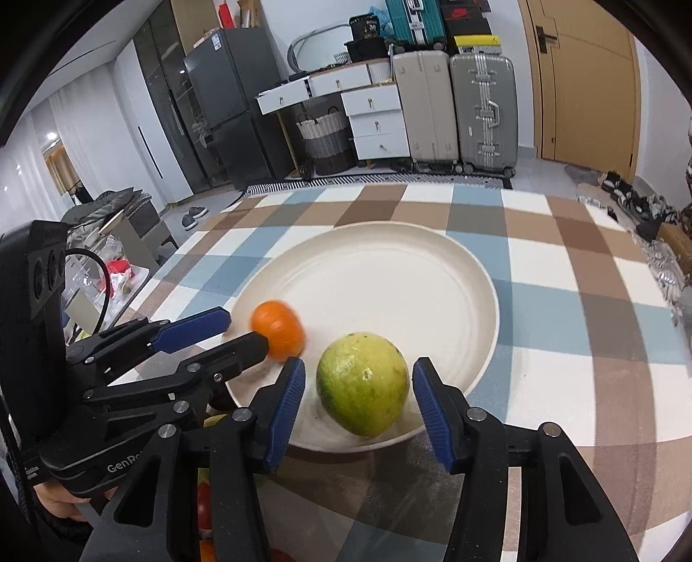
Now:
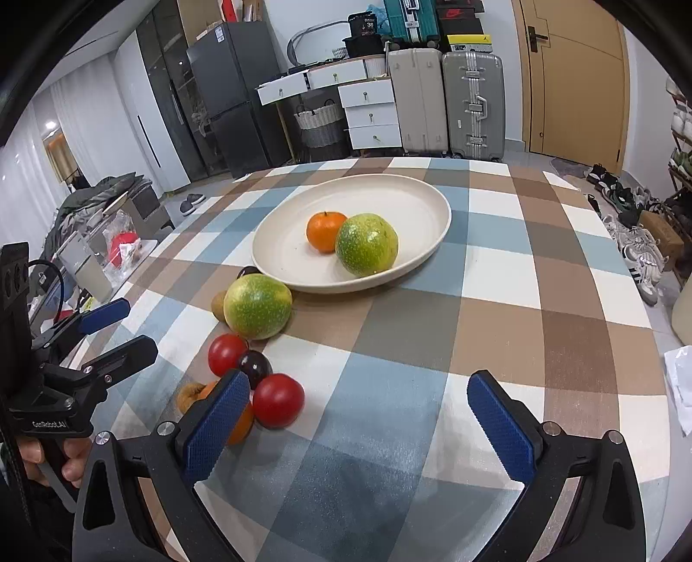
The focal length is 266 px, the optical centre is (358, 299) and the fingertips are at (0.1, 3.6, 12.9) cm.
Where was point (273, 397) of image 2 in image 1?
out of view
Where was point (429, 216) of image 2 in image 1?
[461, 297]
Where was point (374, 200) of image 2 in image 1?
[384, 262]
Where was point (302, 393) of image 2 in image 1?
out of view
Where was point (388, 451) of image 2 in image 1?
out of view
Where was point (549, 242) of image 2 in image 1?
[607, 328]
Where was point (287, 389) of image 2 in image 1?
out of view
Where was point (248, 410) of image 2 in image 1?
out of view
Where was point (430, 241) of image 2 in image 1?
[465, 347]
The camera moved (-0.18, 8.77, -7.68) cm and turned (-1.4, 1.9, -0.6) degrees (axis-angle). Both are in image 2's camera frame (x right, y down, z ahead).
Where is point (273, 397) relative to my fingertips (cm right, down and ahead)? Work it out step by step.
In image 1: out of view, so can't triangulate
Depth ≈ 15.0 cm
Right of the camera ≈ -5.3 cm
Down from the camera ≈ 6.1 cm
Offset = (right, down, depth) − fingertips = (-5.3, 6.1, 15.0) − (0.1, 3.6, 12.9) = (-5.4, 2.5, 2.1) cm
Between the fingers? no
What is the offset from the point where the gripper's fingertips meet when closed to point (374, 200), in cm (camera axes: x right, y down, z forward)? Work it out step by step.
In image 1: (384, 262)
Lens distortion: too large to triangulate
Depth ≈ 33.2 cm
Right of the camera ≈ 2.0 cm
Down from the camera ≈ -13.0 cm
Offset = (right, down, depth) − fingertips = (2.0, -13.0, 33.2) − (0.1, 3.6, 12.9) = (1.9, -16.6, 20.3) cm
Between the fingers? no
